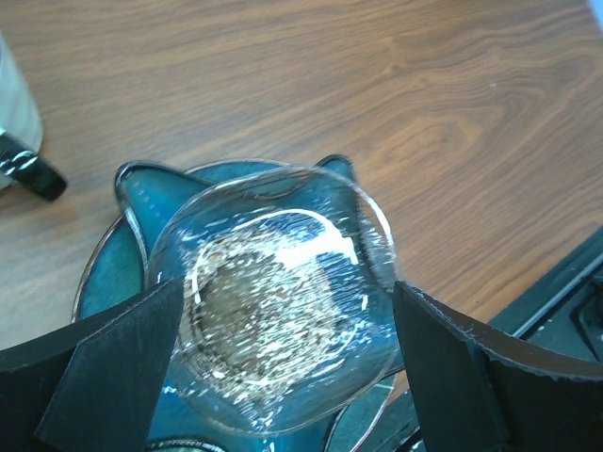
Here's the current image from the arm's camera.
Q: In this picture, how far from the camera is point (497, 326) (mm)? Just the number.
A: 342
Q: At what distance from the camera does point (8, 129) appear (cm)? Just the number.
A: 17.0
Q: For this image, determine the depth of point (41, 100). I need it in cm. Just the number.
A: 22.8
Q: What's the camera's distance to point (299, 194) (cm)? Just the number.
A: 22.4
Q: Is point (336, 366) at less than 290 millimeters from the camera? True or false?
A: True.
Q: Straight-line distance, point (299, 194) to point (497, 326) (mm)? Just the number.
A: 245
